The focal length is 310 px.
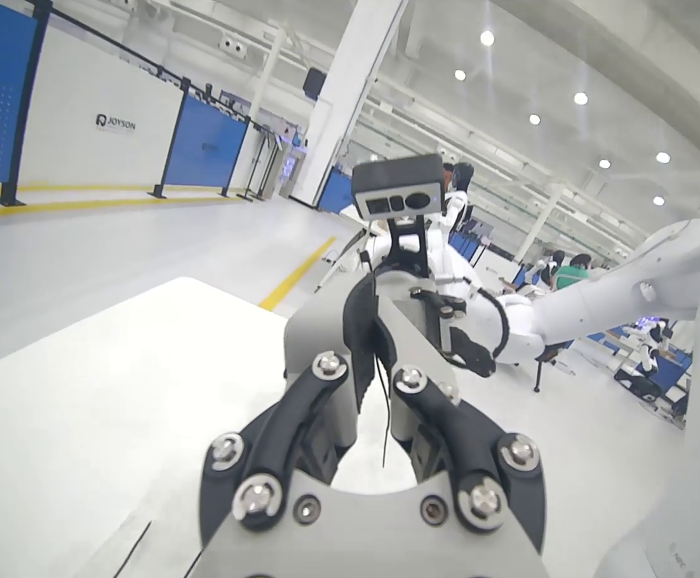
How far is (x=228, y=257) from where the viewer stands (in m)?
2.490

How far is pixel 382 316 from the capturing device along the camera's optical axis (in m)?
0.118

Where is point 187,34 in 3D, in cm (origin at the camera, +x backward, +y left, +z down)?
(-432.0, 234.8, -363.6)

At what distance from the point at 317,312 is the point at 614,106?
20.422 ft

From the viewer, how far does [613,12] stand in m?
3.112

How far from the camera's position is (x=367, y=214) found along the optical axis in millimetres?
229

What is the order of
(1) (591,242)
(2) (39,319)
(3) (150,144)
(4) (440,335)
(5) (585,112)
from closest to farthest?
(4) (440,335) < (2) (39,319) < (3) (150,144) < (5) (585,112) < (1) (591,242)

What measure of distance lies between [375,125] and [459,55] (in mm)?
1716

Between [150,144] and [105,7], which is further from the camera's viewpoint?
[105,7]

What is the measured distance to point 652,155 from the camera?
428.8 cm

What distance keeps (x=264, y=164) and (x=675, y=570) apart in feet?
16.802

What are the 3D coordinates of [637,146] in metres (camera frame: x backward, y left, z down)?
(-4.300, -4.549, -2.289)

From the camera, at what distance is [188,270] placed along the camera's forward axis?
79.70 inches

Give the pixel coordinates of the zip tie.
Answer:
(376, 368)

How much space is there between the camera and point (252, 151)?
4.233 metres

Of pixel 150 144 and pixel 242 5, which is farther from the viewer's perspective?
pixel 242 5

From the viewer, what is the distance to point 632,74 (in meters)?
3.587

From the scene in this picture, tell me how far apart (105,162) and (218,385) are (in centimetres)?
276.3
